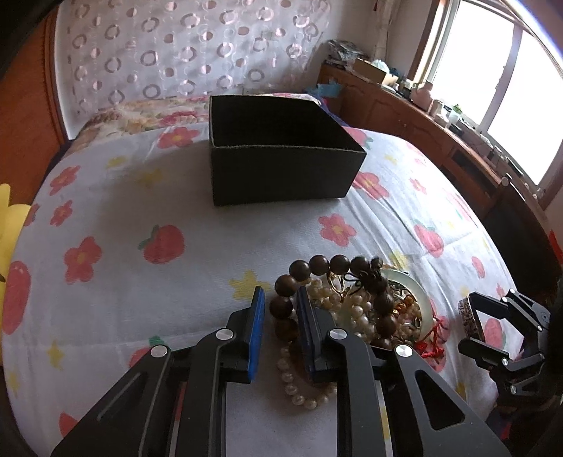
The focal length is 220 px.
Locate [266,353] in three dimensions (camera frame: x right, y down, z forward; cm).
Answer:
(-0.9, 6.6, 11.4)

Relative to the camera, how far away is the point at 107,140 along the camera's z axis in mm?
590

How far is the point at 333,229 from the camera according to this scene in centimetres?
18.1

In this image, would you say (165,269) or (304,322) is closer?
(304,322)

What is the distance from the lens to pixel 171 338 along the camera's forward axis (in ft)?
0.35

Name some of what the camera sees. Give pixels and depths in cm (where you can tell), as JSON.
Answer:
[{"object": "wooden bead bracelet", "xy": [282, 306]}, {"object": "bed sheet", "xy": [176, 281], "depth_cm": 12.8}, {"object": "pearl strand", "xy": [297, 397]}, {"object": "open black box", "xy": [282, 172], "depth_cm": 15.7}, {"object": "bright window", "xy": [493, 70]}, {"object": "wooden cabinet", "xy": [415, 120], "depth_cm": 103.9}]

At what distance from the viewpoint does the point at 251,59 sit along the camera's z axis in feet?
4.51

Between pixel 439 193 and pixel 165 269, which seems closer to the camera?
pixel 165 269

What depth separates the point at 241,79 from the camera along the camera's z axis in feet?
4.97

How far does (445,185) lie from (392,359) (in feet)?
1.26

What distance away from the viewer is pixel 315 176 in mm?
170

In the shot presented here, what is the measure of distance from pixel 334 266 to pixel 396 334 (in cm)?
6.0

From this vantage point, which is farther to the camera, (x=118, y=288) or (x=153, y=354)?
(x=118, y=288)

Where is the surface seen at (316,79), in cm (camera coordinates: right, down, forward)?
(35.1, -158.6, 170.5)

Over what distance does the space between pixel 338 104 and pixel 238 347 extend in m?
1.97

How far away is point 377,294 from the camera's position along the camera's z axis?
114 mm

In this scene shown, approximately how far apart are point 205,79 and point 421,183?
1.89 metres

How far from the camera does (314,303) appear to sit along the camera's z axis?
12.1 centimetres
